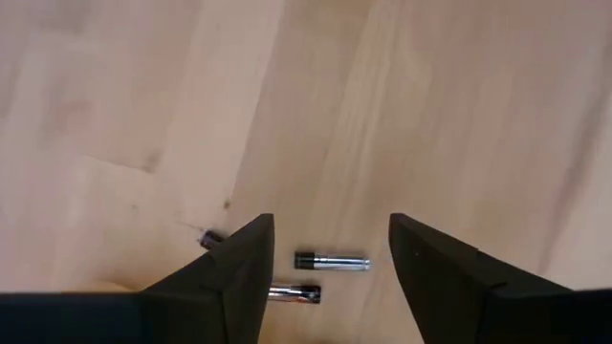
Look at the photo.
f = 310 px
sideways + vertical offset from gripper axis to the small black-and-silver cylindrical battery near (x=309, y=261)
left by 1.0 cm, down by 4.9 cm
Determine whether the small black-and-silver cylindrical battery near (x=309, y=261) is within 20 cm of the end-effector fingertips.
yes
